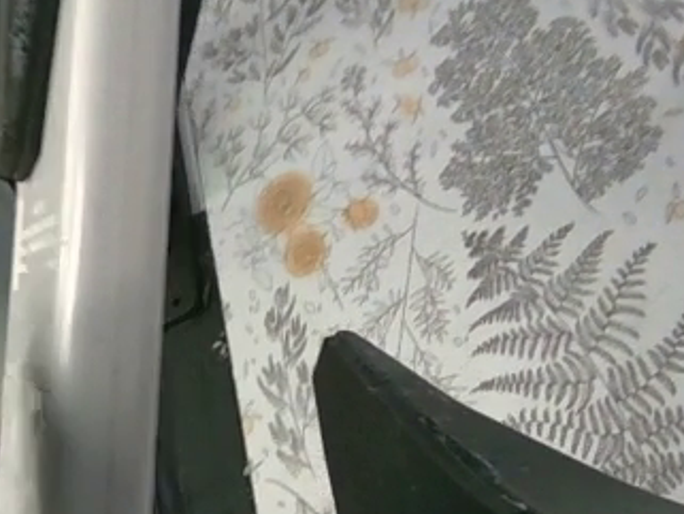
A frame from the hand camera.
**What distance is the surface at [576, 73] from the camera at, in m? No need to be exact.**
0.49 metres

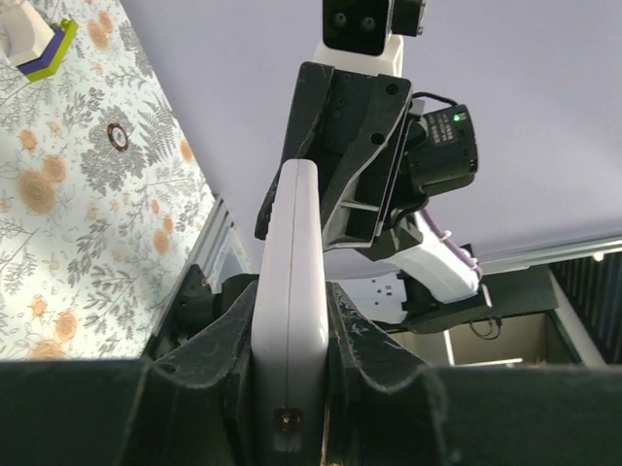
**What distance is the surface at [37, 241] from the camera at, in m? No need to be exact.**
0.41 metres

